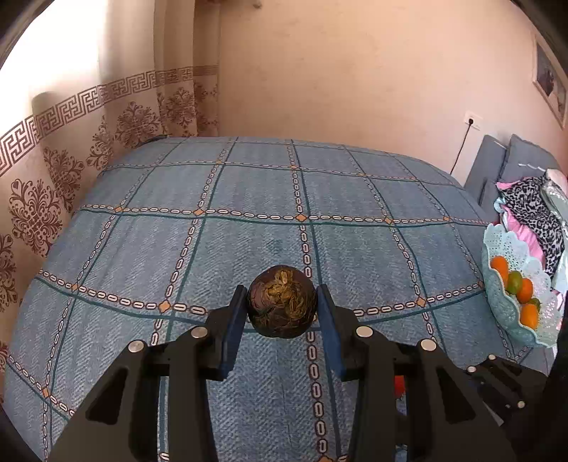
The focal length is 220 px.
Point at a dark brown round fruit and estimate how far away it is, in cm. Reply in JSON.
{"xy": [282, 306], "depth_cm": 10.4}
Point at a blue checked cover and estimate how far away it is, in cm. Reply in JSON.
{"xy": [248, 227], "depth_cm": 24.5}
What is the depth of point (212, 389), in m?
0.123
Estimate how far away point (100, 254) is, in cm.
18.7
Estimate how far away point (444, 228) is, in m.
0.274
